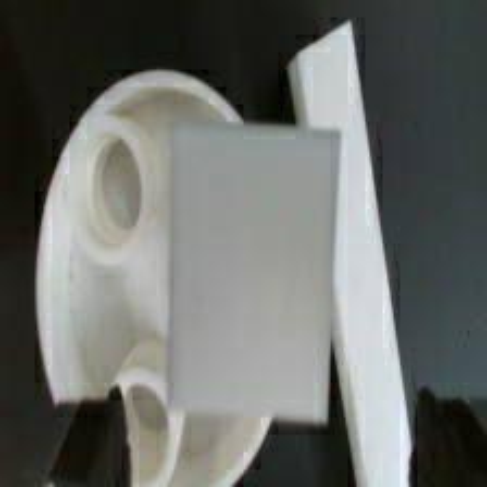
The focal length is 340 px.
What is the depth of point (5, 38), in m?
0.153
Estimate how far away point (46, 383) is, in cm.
17.0
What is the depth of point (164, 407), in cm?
16.2
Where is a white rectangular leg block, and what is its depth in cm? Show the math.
Location: (253, 207)
Edge pixels: (171, 268), (332, 275)
Size in the image = sqrt((332 - 171)^2 + (275 - 268)^2) = 161 px
Actual size ≈ 3.4 cm
Depth = focal length * actual size / size in the image = 340 * 3.4 / 161 = 7.2 cm
